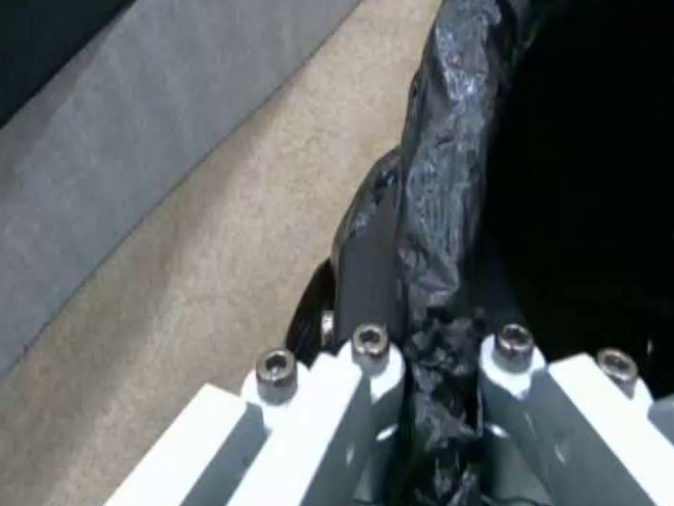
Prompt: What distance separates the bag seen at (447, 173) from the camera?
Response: About 10.8 centimetres.

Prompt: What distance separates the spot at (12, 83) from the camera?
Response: About 33.4 centimetres.

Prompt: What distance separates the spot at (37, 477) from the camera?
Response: About 42.3 centimetres.

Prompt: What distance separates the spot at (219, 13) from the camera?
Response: About 49.3 centimetres.

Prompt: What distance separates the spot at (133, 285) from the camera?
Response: About 50.6 centimetres.

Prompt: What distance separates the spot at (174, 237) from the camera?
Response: About 53.1 centimetres.

